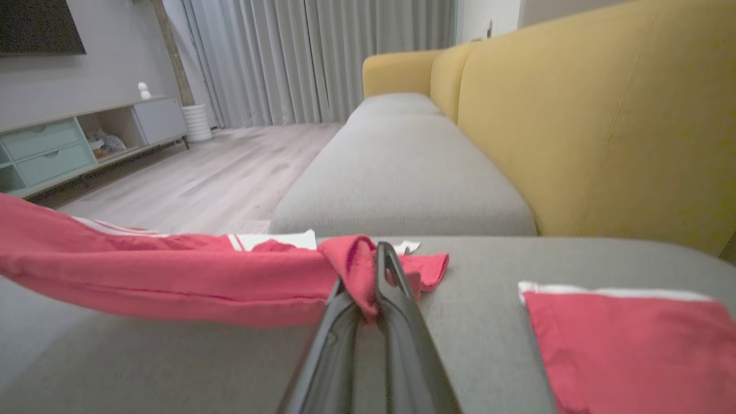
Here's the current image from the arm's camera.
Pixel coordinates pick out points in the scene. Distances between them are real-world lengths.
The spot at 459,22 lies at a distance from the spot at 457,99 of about 191 cm.
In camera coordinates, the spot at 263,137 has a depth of 295 cm.
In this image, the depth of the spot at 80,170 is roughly 173 cm.
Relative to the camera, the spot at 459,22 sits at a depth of 271 cm.
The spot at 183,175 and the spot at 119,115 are 79 cm apart.
